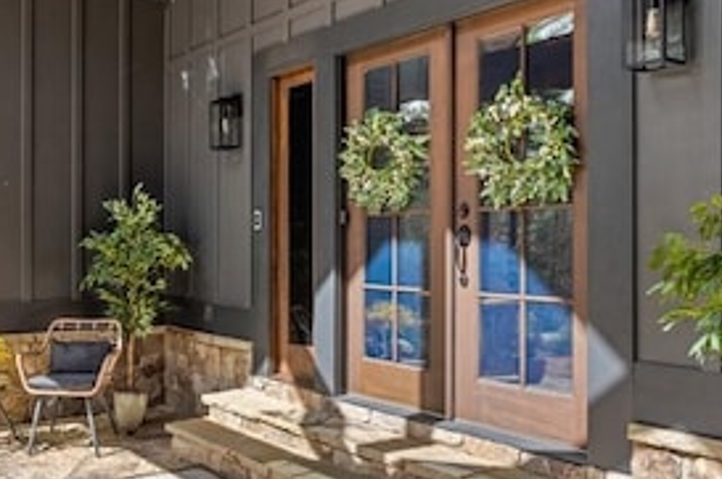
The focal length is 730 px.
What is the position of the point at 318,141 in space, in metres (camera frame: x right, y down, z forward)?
(-0.29, -0.61, 4.61)

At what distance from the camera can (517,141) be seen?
146 inches

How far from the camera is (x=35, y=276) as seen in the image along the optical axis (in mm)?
5210

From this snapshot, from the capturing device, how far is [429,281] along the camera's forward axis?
4.15 m

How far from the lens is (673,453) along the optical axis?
3.16 meters

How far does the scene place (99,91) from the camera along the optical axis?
5.55m

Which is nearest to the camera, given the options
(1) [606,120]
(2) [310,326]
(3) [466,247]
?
(1) [606,120]

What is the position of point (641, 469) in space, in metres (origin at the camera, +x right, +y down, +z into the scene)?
(1.04, 0.90, 3.23)

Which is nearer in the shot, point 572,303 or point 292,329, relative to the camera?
point 572,303

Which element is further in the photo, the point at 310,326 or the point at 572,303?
the point at 310,326

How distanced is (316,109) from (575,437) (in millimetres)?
2328

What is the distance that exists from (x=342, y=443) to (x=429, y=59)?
212 centimetres

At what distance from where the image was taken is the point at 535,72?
374 cm

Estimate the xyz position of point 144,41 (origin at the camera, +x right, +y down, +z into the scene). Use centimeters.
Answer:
(-180, -165, 584)

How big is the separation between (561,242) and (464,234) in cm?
50

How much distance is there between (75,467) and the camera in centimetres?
421

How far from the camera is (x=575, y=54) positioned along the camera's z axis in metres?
3.61

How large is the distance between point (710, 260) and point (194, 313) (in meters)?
3.99

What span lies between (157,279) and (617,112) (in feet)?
11.5

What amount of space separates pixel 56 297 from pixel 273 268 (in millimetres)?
1805

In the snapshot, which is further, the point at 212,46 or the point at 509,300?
the point at 212,46

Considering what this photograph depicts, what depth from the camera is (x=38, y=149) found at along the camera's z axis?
5.22 meters

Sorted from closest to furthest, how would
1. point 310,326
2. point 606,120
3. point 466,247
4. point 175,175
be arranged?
point 606,120 → point 466,247 → point 310,326 → point 175,175
